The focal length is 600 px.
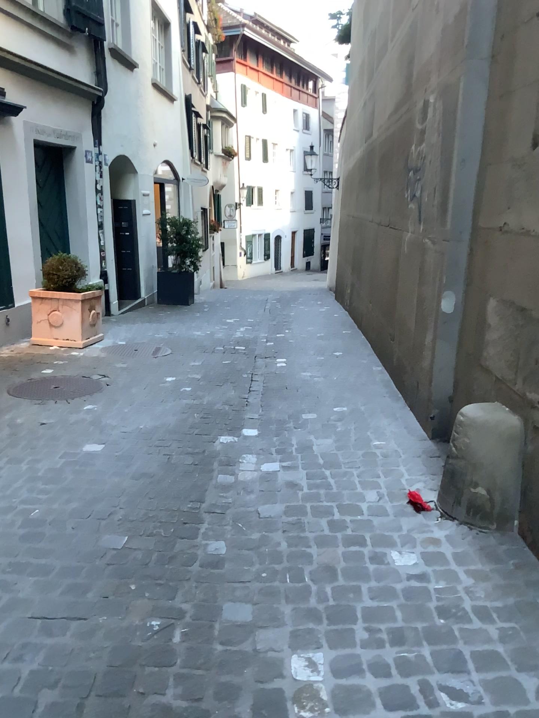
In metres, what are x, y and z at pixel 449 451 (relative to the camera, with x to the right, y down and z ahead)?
(0.80, 0.44, 2.64)

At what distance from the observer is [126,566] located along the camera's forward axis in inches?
85.0

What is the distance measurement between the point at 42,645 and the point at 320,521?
1190 millimetres

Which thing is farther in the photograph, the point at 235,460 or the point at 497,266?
the point at 235,460

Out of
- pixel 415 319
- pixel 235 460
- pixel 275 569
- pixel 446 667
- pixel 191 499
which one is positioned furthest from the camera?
pixel 415 319

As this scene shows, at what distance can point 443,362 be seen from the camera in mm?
3361

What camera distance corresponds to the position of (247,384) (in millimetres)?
4762

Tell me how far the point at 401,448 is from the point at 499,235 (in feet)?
4.16

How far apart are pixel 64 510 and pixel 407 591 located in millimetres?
1454

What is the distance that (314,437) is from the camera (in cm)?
355

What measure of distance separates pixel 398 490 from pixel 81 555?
1.44m

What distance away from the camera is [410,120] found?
4.32 metres

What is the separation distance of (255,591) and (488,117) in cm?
236

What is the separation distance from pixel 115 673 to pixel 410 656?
838mm

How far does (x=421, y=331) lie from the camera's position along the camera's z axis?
3.84 m

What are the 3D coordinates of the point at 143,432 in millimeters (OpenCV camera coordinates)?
(-750, 485, 3572)

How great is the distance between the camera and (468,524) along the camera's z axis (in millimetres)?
2479

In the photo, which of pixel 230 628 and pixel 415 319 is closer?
pixel 230 628

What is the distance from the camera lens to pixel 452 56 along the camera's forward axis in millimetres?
3158

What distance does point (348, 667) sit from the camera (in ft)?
5.54

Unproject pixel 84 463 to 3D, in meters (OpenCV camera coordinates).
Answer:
(-0.95, 0.58, 3.08)

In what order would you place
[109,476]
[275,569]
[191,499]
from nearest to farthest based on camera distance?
[275,569] → [191,499] → [109,476]

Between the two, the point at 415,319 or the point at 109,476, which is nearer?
the point at 109,476
